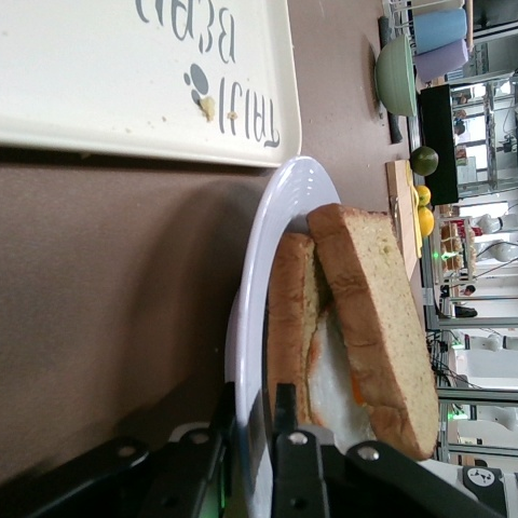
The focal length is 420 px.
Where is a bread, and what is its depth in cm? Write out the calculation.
Pixel: (359, 254)
Edges: (345, 207), (419, 459)
Size in the image = √((419 - 345)² + (459 - 207)²) = 263 px
Actual size ≈ 12.5 cm
Depth = focal length × actual size / size in the image = 420 × 12.5 / 263 = 20.0 cm
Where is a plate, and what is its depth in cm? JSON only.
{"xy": [299, 188], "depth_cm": 21.4}
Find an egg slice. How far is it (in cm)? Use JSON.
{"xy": [338, 412], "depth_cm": 21.6}
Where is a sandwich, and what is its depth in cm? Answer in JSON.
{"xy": [344, 329], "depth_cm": 20.7}
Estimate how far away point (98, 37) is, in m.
0.139
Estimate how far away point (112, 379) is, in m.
0.136
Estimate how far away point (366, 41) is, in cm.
65.8
